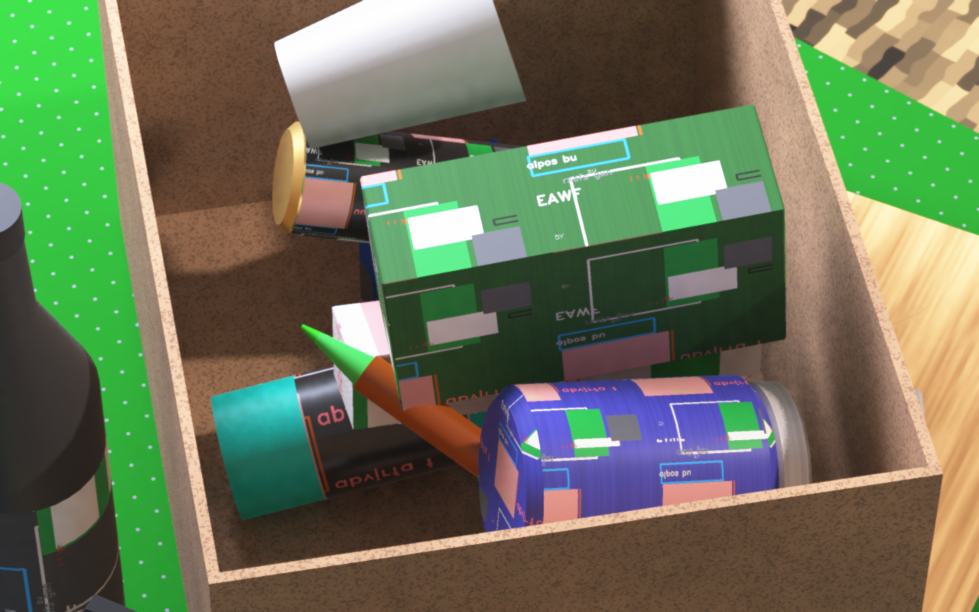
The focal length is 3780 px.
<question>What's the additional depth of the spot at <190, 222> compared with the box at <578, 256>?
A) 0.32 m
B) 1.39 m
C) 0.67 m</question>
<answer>A) 0.32 m</answer>
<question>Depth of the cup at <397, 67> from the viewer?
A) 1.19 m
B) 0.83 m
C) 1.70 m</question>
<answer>C) 1.70 m</answer>
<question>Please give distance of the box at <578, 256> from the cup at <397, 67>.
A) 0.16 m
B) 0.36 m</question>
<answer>A) 0.16 m</answer>
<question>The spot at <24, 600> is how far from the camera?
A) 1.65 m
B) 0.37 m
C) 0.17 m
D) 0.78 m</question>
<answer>A) 1.65 m</answer>
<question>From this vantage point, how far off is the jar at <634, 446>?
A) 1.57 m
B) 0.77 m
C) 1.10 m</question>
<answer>A) 1.57 m</answer>
